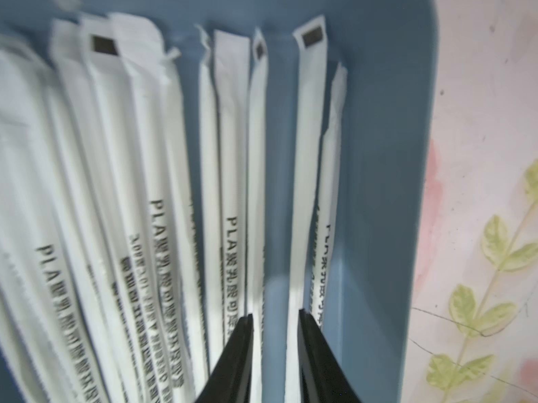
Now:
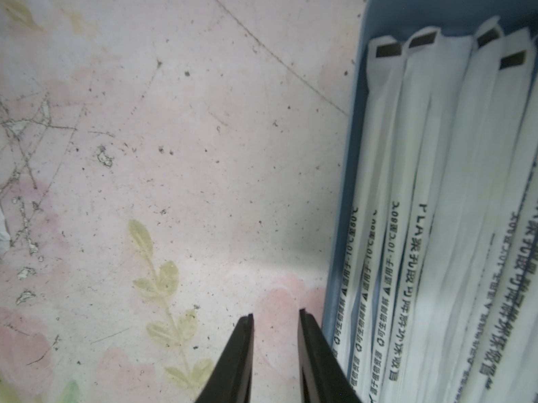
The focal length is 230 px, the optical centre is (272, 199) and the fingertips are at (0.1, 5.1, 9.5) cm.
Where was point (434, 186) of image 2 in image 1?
[50, 224]
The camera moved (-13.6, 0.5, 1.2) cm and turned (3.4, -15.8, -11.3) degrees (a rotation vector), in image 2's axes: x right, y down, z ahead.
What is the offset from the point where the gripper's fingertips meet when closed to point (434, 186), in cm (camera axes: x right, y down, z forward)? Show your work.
Match in image 1: (50, 224)
Lens distortion: small
With the camera's turn undone = (50, 224) rotated by (-3.4, 15.8, 11.3) degrees = (147, 201)
Parallax in x = 147 − 434 = -287 px
Pixels from centre = 147 − 272 = -125 px
Depth = (focal length × move right − pixels from centre × move ahead) ÷ parallax = (230 × (-13.6) − (-125) × 1.2) ÷ (-287) = (-3128 − (-150)) ÷ (-287) = -2978 ÷ (-287) = 10.4 cm
Right of the camera = (x − centre x) × depth ÷ focal length = (434 − 272) × 10.4 ÷ 230 = 7.3 cm
Down from the camera = (y − centre y) × depth ÷ focal length = (186 − 199) × 10.4 ÷ 230 = -0.6 cm
From the fingertips = (right, down, depth) − fingertips = (7.3, -0.6, 10.4) − (0.1, 5.1, 9.5) = (7.2, -5.7, 0.9) cm
Is that point where the fingertips would close? no
